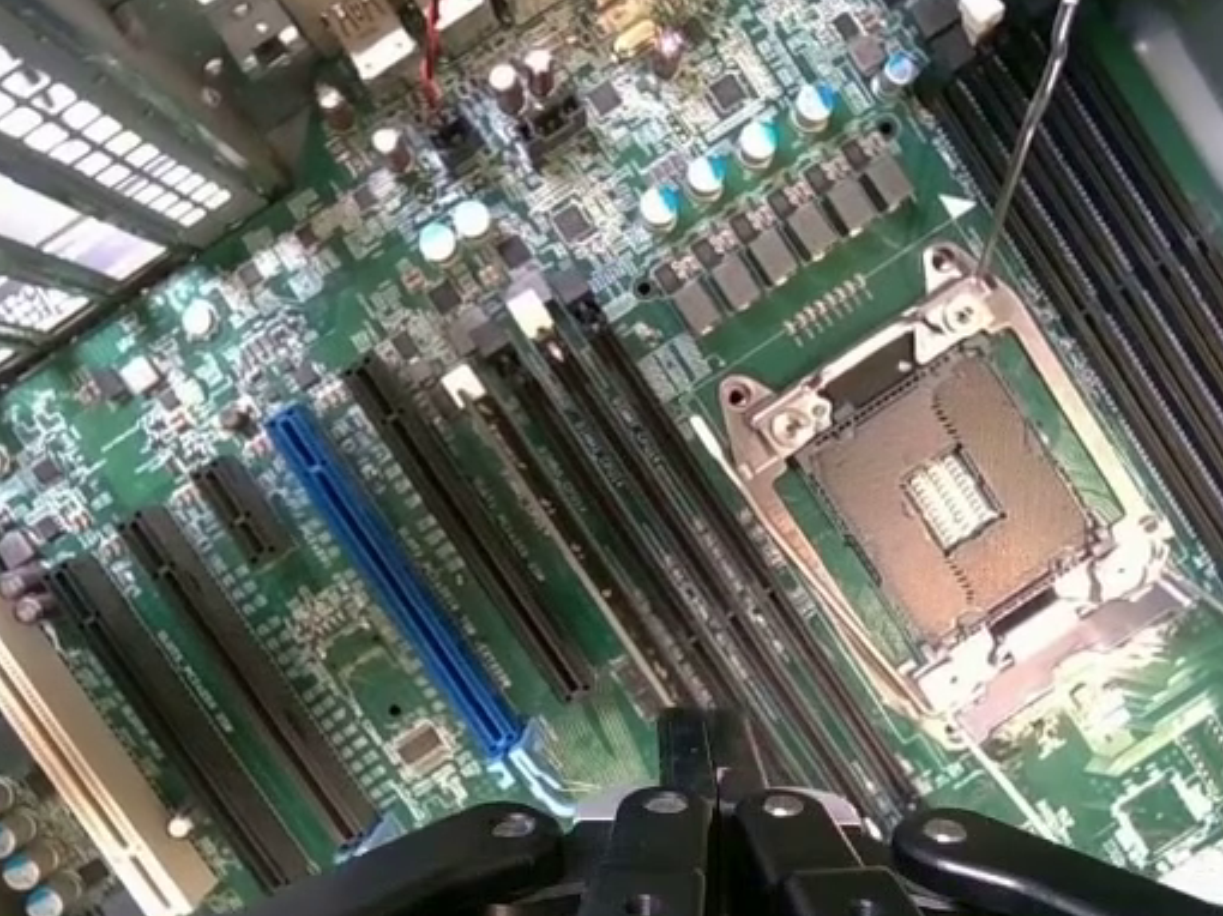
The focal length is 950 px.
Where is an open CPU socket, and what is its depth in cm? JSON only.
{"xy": [955, 495], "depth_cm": 21.8}
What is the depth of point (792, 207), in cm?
21.4
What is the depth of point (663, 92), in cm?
21.3
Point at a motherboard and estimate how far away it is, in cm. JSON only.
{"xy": [368, 708], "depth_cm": 22.0}
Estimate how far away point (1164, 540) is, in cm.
21.7
